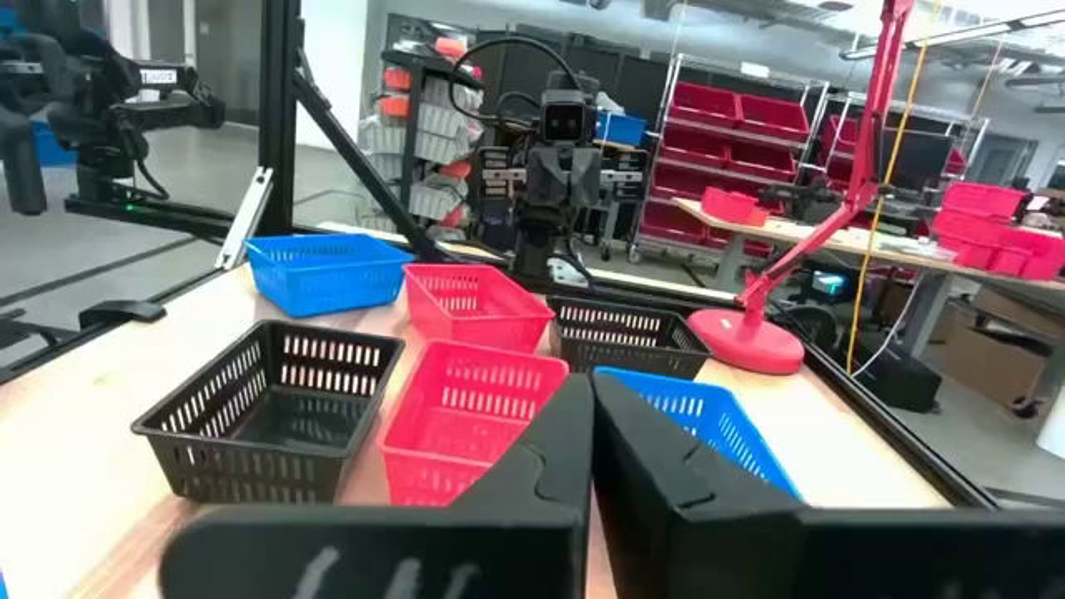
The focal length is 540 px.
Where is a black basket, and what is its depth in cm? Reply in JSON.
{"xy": [235, 418], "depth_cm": 35.8}
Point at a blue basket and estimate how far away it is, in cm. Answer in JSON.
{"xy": [323, 273], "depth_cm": 53.5}
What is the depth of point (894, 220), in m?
3.178
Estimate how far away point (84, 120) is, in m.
0.681
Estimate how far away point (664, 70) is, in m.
4.023
